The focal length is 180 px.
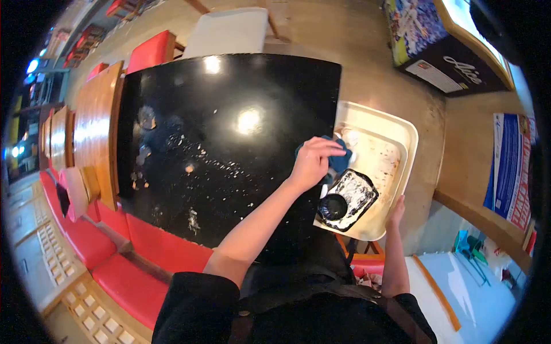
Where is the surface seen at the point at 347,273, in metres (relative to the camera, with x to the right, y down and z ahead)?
(0.200, 0.247, 0.396)

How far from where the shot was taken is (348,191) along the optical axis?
521 millimetres

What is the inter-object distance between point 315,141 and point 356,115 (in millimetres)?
226

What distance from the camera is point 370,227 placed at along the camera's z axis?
0.518 m

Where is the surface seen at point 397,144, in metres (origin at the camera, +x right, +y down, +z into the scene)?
(0.379, -0.116, 0.429)

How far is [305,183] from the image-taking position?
34.7 cm

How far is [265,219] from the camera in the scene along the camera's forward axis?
0.334 metres

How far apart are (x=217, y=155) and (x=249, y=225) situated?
0.725 ft

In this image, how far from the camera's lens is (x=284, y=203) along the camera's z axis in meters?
0.348

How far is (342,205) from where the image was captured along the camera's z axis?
0.536 metres

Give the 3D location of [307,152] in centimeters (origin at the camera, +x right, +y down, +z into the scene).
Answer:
(6.5, -5.7, 33.2)

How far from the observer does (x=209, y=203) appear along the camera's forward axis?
488mm

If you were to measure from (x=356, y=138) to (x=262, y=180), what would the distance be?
302 mm

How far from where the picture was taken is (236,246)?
0.306 metres

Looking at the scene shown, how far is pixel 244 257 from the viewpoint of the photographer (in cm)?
31.2
